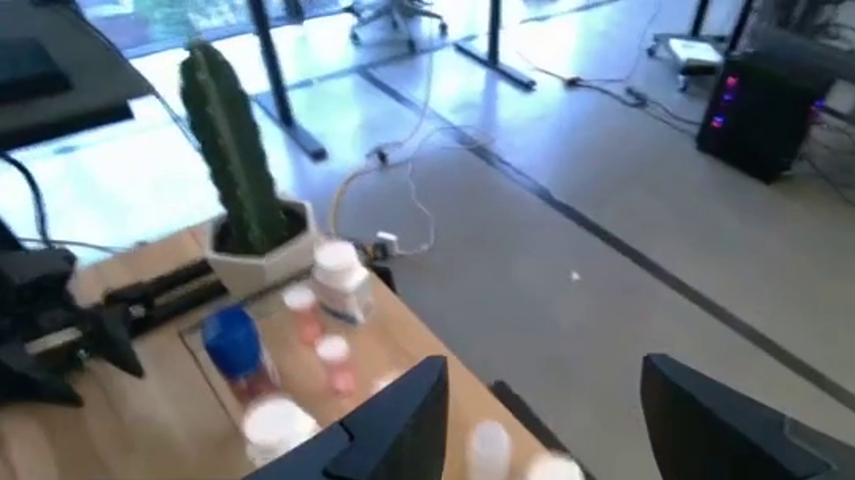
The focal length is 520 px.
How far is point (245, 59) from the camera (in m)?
3.092
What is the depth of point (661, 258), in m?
2.161
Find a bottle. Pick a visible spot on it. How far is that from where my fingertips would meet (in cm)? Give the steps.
Where the fingertips would meet: at (554, 375), depth ≈ 10.9 cm
Bottle: at (340, 275), depth ≈ 48.9 cm
Forward = object depth - fingertip depth = 48.9 - 10.9 = 38.0 cm
Right of the fingertips ≈ -16.5 cm
Down from the fingertips ≈ -3.0 cm
Total distance = √(forward² + right² + down²) = √(38.0² + (-16.5)² + (-3.0)²) = 41.5 cm
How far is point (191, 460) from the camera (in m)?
0.574
